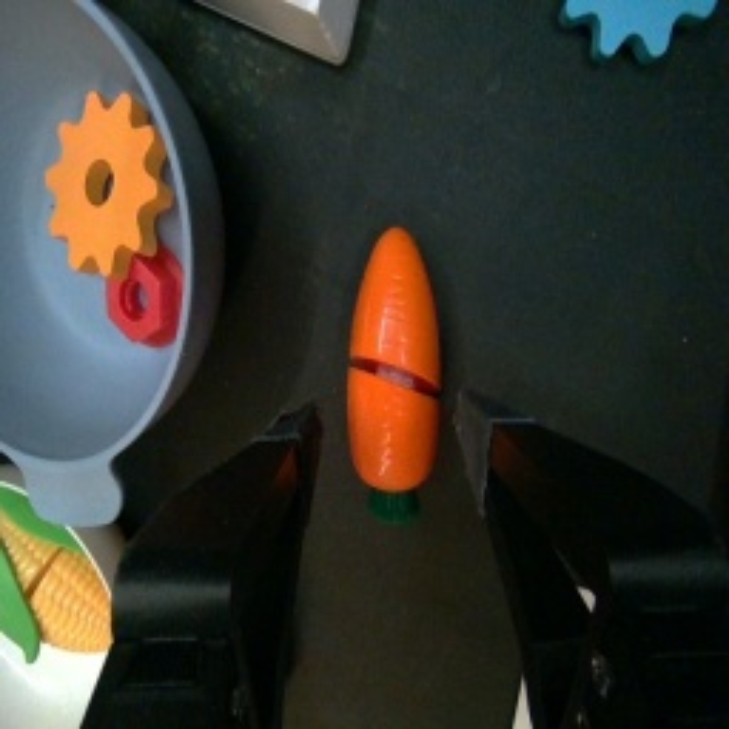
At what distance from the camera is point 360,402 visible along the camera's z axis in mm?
161

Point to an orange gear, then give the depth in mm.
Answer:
[109, 177], 175 mm

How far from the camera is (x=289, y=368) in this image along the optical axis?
19.0 cm

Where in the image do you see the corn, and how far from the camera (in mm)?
[32, 565], 191 mm

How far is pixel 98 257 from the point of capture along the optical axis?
16.8cm

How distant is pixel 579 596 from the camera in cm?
10.6

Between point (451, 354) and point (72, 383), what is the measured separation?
0.520 feet

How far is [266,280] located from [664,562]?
6.07 inches

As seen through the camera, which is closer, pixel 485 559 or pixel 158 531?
pixel 158 531

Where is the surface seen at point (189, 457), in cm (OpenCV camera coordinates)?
(-8.2, 3.3, 20.6)

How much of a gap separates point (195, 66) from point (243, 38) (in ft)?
0.073

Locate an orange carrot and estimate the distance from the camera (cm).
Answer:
(397, 354), 15.5 cm

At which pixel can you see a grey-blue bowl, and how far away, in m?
[58,314], 0.195 m

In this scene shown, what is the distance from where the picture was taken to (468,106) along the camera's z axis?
0.532ft

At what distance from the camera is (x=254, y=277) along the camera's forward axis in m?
0.187

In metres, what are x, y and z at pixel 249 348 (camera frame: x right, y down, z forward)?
(-0.051, -0.004, 0.192)

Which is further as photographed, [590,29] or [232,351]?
[232,351]

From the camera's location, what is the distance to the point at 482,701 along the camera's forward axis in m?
0.196

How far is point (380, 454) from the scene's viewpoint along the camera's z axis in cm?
15.8

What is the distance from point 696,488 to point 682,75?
111 mm
